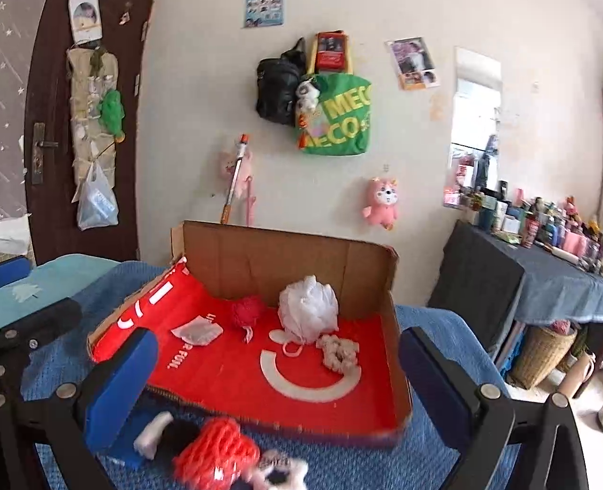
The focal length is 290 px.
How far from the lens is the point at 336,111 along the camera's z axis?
3.763 feet

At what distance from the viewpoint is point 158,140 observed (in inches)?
56.71

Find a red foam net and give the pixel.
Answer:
(216, 463)

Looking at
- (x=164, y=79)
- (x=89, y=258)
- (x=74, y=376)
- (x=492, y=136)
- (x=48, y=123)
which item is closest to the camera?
(x=74, y=376)

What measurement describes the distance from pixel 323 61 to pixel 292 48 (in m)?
0.218

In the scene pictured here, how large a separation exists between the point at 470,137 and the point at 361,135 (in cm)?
60.8

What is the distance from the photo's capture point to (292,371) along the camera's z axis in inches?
13.80

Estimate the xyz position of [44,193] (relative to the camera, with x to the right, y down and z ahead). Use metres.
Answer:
(-1.074, -0.225, 0.854)

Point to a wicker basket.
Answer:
[538,353]

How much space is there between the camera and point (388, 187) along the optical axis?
132.2 centimetres

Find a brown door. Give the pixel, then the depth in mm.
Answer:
(53, 183), 898 mm

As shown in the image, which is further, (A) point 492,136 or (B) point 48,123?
(A) point 492,136

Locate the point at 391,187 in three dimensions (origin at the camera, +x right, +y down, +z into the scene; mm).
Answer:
(432, -271, 1328)

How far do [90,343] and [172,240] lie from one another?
0.229 m

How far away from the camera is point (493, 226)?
122.0 cm

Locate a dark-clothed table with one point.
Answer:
(560, 287)

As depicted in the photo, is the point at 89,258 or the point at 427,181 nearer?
the point at 89,258

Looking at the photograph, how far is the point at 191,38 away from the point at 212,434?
1.752 meters

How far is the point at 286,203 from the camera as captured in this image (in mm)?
1464

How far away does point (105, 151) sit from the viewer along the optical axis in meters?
1.147

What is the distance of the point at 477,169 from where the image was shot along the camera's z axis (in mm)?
1286
